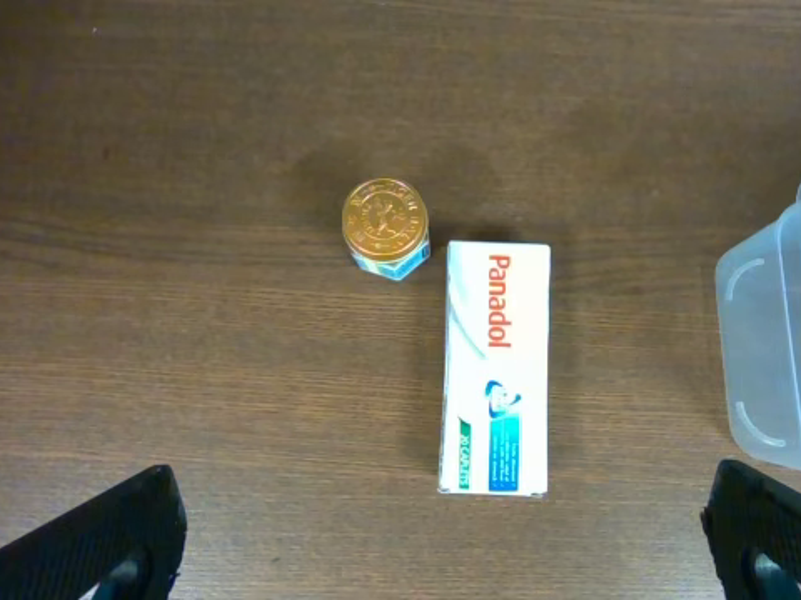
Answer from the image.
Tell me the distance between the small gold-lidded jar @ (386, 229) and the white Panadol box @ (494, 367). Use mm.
Approx. 82mm.
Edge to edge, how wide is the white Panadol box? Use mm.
Approx. 48mm.
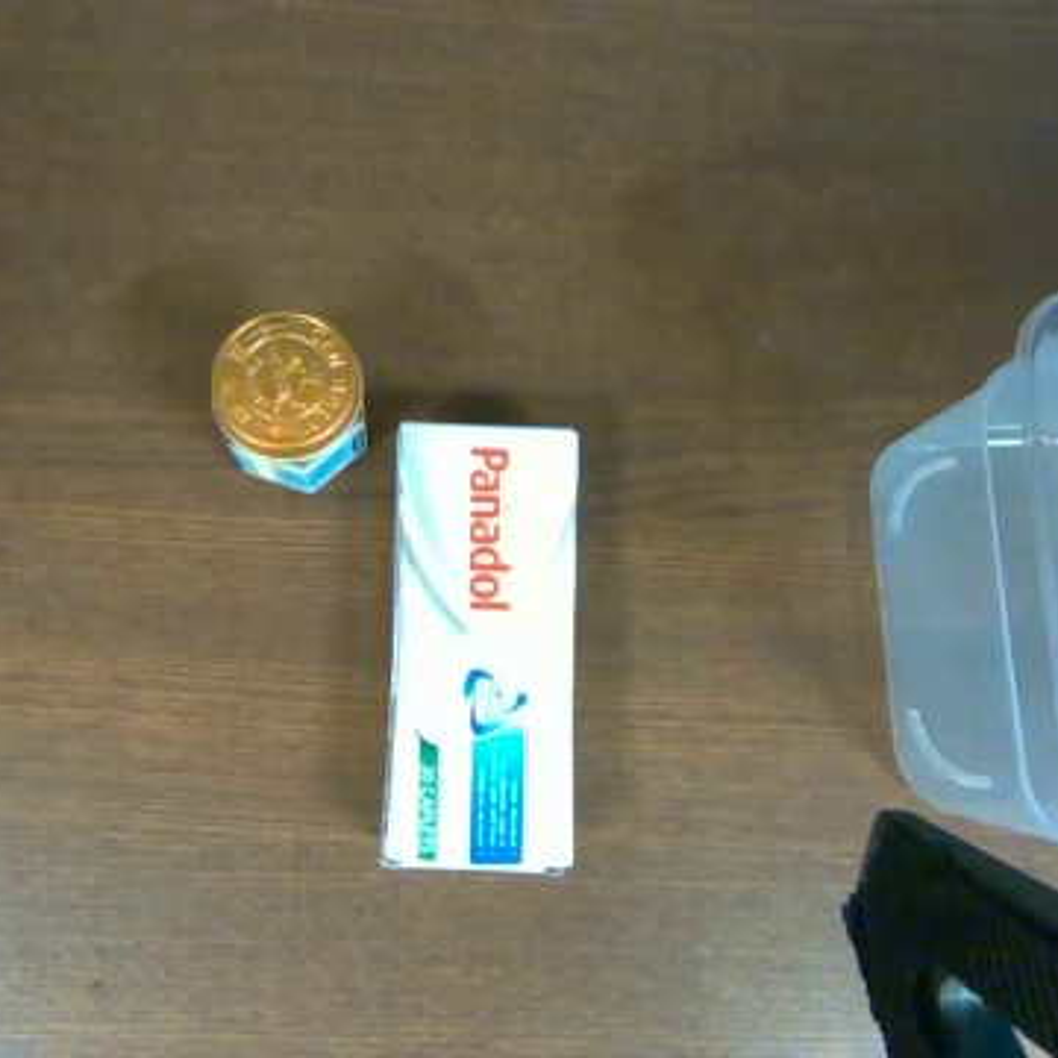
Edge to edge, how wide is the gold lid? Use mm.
Approx. 38mm.
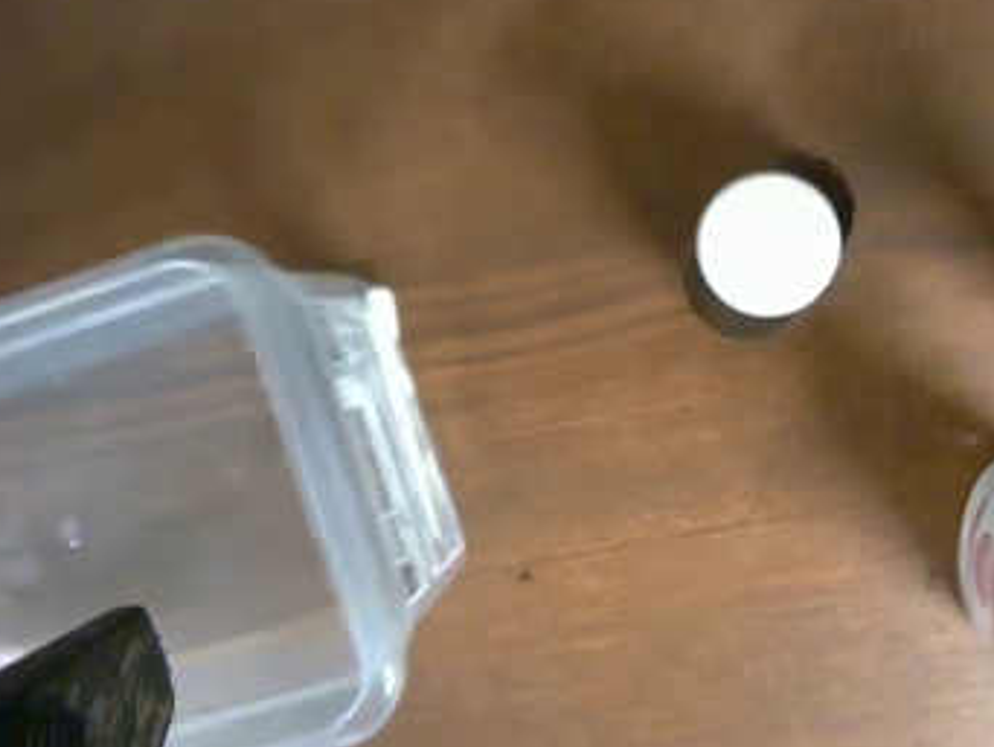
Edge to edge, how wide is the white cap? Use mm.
Approx. 30mm.
